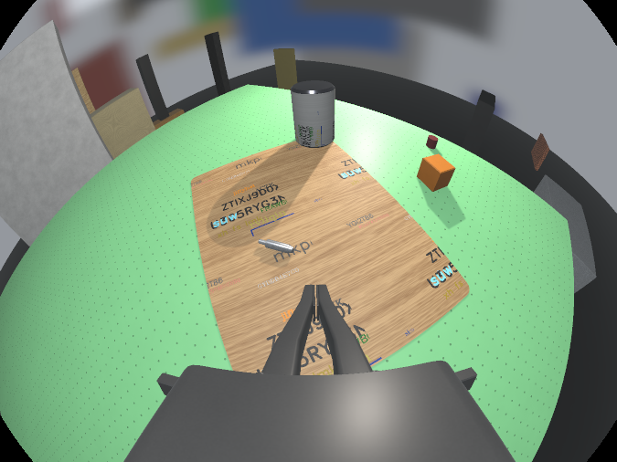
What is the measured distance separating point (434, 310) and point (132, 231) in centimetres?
44.8

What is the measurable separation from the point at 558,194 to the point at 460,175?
171.4 cm

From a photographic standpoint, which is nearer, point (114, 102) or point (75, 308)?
point (75, 308)

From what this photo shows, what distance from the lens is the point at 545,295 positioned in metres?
0.181

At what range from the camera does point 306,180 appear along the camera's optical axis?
33.0 cm

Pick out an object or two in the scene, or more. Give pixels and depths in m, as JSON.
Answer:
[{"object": "plug", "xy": [277, 246], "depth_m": 0.250}, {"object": "can", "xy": [313, 112], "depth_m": 0.324}, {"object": "block", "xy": [435, 172], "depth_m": 0.283}, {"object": "cap", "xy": [431, 141], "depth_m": 0.370}]

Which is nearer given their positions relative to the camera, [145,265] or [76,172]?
[145,265]

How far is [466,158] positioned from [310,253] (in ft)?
1.266

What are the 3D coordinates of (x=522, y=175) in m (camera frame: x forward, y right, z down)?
(1.563, 2.291, -0.600)

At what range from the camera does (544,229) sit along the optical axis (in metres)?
0.247

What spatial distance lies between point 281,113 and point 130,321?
0.524 m

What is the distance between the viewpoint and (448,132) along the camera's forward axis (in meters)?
1.990

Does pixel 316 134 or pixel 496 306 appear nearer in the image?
pixel 496 306

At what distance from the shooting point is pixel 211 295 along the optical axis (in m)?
0.226

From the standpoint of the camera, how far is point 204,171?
37.0cm

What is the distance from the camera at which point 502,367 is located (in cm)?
14.6

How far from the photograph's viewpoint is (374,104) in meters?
2.404

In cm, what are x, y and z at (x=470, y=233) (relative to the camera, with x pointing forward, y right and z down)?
(25.6, 22.6, 0.3)
